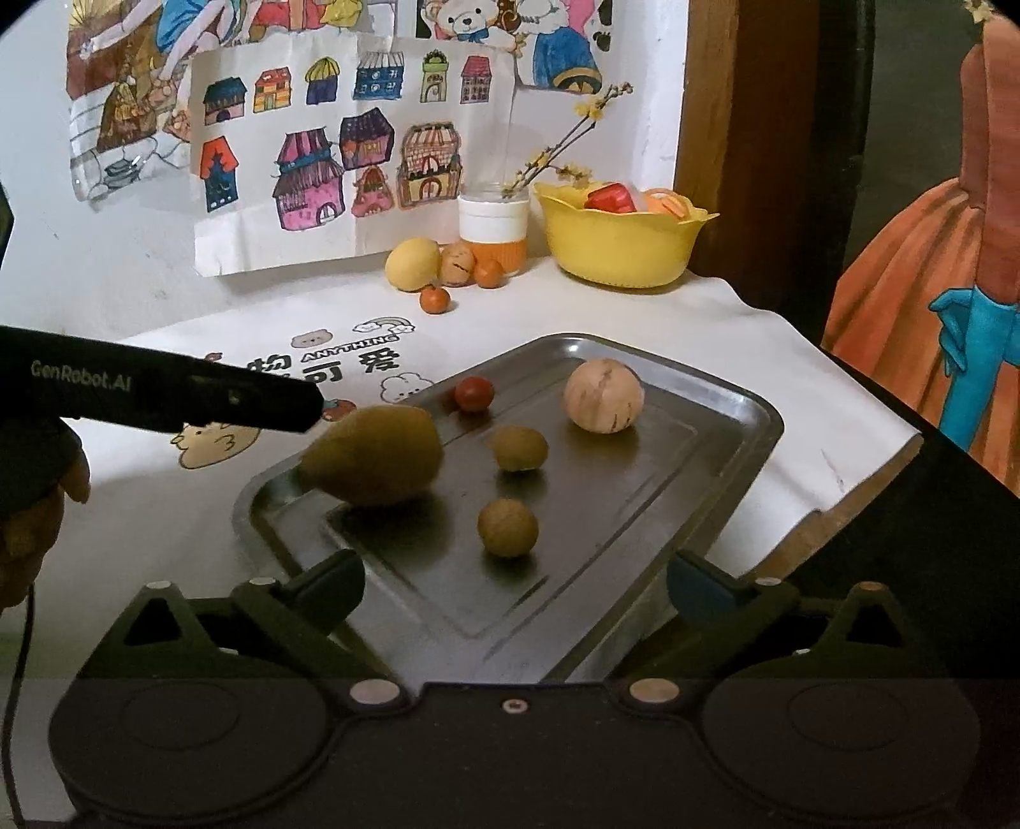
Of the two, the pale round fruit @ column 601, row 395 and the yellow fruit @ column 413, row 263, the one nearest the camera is the pale round fruit.
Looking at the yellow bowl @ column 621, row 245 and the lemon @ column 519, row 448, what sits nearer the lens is the lemon.
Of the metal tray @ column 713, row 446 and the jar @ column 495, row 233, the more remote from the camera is the jar.
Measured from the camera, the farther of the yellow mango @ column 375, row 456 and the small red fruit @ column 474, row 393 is the small red fruit.
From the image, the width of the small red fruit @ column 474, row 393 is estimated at 2.8 centimeters.
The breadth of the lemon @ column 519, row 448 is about 3.0 centimeters.
